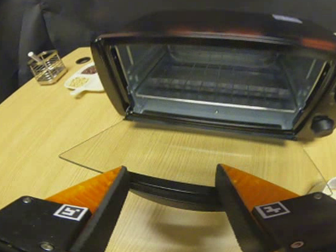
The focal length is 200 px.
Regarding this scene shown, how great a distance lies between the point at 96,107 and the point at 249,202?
445 millimetres

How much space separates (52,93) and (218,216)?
608 mm

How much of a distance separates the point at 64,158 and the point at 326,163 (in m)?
0.480

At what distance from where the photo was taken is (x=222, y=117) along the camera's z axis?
0.328m

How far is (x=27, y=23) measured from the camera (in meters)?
0.730

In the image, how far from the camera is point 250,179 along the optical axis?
4.79 inches

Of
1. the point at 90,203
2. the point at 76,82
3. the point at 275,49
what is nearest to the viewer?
the point at 90,203

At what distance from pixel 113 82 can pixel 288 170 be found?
324mm

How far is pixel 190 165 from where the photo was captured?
0.307m

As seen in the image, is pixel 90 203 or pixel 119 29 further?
pixel 119 29

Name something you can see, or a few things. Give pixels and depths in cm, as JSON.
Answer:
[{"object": "toaster oven door", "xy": [191, 155], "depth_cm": 32.1}, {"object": "tabletop", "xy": [34, 142], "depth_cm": 40.5}]

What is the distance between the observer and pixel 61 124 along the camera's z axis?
0.441m

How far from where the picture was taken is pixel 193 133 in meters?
0.356

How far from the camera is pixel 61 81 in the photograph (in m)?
0.628

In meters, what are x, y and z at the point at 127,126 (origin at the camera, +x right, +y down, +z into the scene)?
(-0.080, 0.003, 0.392)

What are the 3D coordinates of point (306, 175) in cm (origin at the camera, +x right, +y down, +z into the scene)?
(21.7, 9.9, 25.1)

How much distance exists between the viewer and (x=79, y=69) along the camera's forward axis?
688 millimetres

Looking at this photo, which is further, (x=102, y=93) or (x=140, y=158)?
(x=102, y=93)
